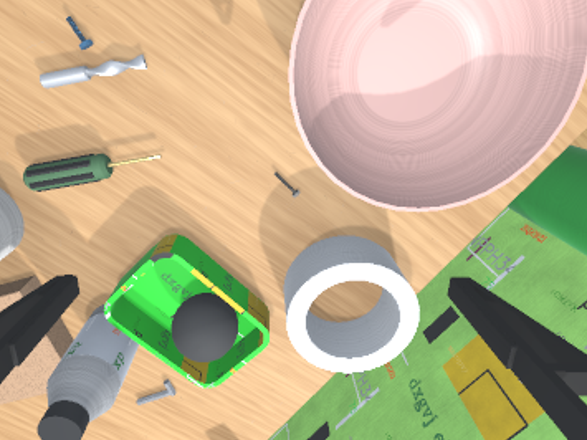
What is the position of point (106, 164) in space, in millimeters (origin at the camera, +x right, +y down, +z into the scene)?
(-144, -42, 289)

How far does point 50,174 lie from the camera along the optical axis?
11.12 inches

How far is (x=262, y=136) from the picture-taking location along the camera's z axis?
0.304 meters

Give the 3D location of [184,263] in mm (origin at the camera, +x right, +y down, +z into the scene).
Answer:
(-88, 35, 305)

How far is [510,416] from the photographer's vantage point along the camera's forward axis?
56.3cm

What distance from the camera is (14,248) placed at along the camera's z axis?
32.0 cm

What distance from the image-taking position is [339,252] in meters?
0.316

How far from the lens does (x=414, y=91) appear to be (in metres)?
0.296

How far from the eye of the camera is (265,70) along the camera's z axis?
0.936ft

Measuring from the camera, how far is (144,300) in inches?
13.81

